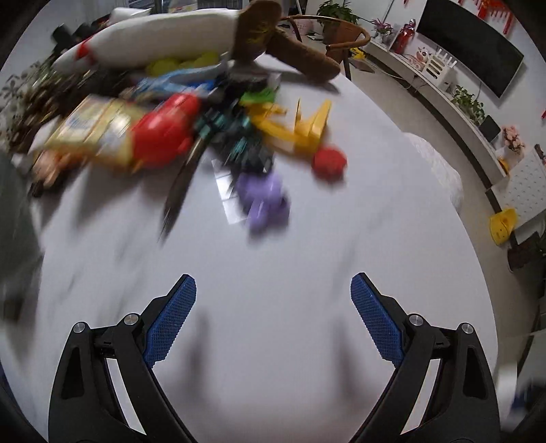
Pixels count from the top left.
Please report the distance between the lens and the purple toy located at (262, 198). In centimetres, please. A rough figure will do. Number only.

15

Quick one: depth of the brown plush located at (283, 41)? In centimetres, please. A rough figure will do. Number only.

22

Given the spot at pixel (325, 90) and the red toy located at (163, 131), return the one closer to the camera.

red toy located at (163, 131)

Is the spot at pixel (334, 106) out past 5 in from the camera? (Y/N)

Y

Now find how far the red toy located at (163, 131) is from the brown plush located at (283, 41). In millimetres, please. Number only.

228

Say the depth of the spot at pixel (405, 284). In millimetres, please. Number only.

146

